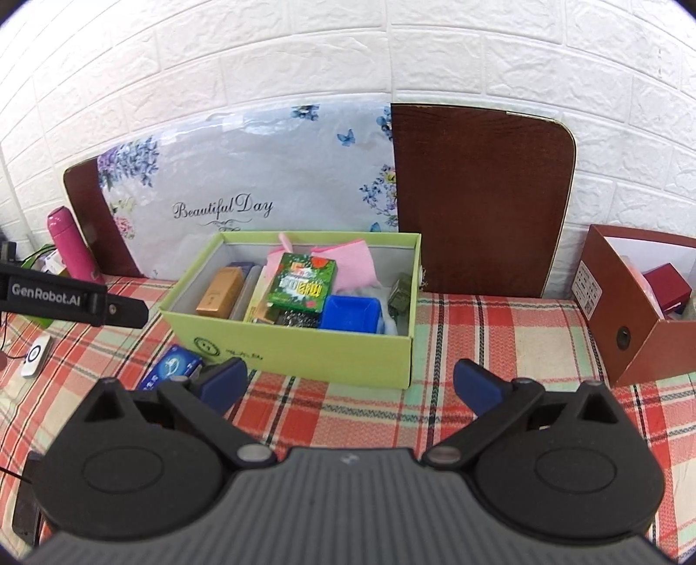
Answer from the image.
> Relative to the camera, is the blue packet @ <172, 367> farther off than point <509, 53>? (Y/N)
Y
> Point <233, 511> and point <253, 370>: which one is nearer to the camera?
point <233, 511>
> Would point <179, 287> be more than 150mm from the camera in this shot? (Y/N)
Y
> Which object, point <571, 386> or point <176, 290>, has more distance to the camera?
point <176, 290>
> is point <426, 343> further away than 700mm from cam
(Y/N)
N
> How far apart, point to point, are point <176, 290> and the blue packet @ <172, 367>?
94mm
